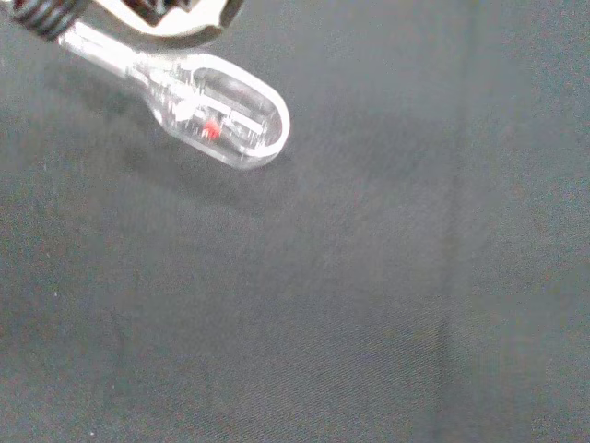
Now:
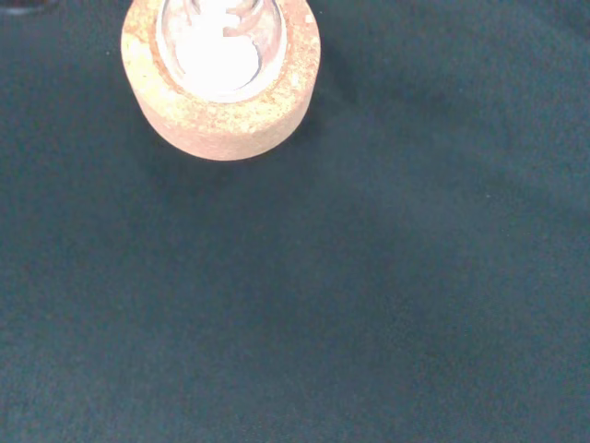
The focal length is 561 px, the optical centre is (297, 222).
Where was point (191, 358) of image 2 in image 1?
out of view
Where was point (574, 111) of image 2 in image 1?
[202, 291]
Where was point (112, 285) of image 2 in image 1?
out of view
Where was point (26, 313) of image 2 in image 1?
out of view
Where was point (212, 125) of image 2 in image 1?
out of view
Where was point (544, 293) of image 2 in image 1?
out of view
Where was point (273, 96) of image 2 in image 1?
out of view
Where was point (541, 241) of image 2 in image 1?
out of view
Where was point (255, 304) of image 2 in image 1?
out of view
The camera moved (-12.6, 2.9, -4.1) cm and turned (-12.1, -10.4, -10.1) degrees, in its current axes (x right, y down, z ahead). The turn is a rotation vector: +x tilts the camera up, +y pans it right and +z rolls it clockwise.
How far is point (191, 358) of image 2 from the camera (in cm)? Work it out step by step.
Same point in image 1: out of view, so can't triangulate
Depth ≈ 22.2 cm
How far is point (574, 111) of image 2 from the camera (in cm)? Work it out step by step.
Same point in image 1: (202, 291)
Lens distortion: small
With the camera's turn undone = (202, 291) rotated by (12.1, 10.4, 10.1) degrees = (305, 164)
Parallax in x = 305 - 574 = -269 px
Pixels from centre = 305 - 297 = 8 px
Depth = (focal length * move right - pixels from centre * move ahead) / parallax = (561 * (-12.6) - 8 * (-4.1)) / (-269) = (-7068.6 - (-32.8)) / (-269) = -7035.8 / (-269) = 26.2 cm
